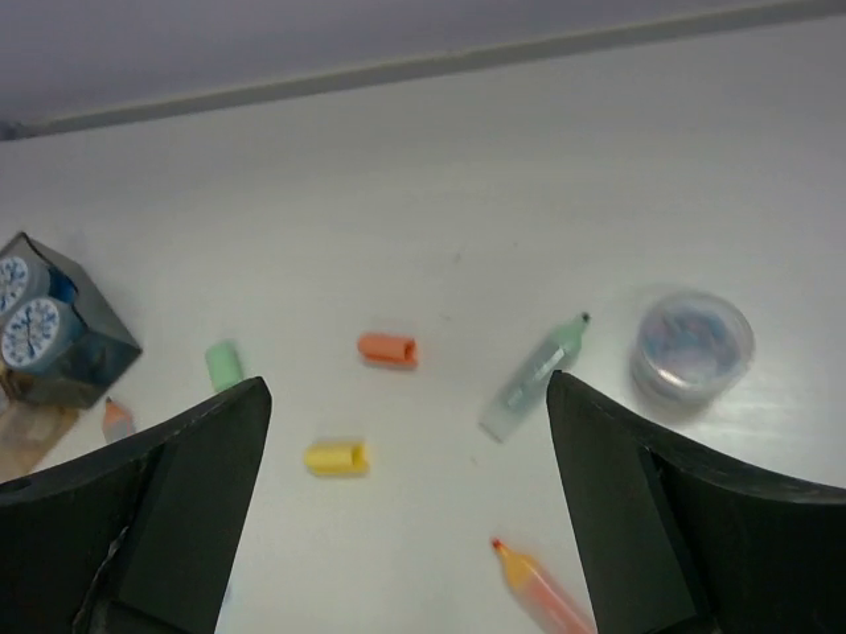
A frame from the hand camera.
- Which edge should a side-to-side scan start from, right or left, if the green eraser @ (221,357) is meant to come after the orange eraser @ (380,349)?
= right
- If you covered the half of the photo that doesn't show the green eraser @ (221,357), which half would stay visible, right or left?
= left
